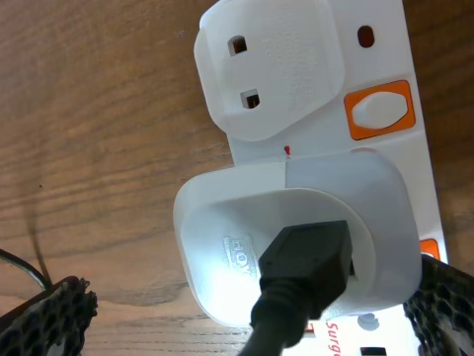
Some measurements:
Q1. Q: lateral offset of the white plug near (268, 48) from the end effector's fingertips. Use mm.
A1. right by 11 mm

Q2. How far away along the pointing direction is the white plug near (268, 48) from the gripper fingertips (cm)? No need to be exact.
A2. 4 cm

